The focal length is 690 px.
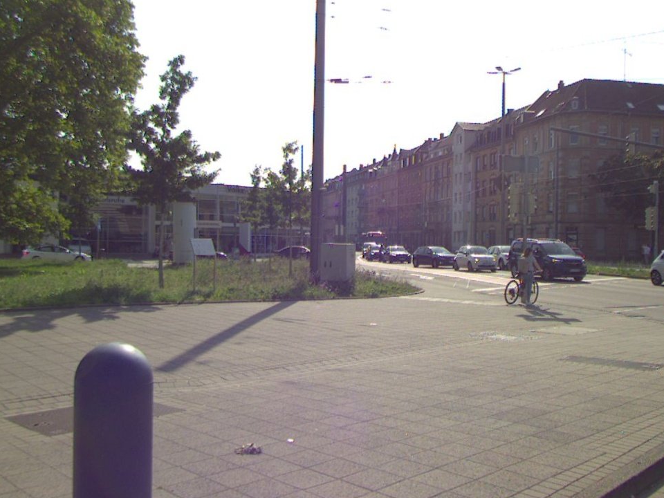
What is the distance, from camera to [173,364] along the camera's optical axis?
825cm

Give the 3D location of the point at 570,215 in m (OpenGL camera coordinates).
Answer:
(25.53, 3.42, -73.91)

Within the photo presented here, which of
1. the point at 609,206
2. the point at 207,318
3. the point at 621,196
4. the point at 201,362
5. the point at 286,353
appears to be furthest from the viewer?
the point at 609,206

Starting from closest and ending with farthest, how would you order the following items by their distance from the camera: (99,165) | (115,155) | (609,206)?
(99,165) → (115,155) → (609,206)

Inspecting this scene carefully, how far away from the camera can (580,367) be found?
8388mm

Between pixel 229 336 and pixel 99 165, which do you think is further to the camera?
pixel 99 165

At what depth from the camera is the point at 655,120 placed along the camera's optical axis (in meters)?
75.0

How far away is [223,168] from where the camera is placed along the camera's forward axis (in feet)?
57.7

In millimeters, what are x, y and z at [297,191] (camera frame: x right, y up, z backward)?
(-1454, 2356, -29024)

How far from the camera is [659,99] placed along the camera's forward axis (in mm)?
76532

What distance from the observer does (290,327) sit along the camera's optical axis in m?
11.7

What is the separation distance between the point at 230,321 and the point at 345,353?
317cm

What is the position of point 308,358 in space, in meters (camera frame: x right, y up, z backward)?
(-0.32, -1.40, -9.07)

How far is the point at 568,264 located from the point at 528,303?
13.1 metres

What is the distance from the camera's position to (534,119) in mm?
79791

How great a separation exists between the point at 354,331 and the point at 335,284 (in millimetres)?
7821

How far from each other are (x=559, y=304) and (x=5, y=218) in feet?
92.6

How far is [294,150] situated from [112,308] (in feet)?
55.2

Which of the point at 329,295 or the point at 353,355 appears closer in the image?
the point at 353,355

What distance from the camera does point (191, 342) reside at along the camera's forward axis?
386 inches

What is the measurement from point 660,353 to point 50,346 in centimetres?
828

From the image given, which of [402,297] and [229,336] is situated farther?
[402,297]

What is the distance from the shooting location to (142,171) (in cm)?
1690
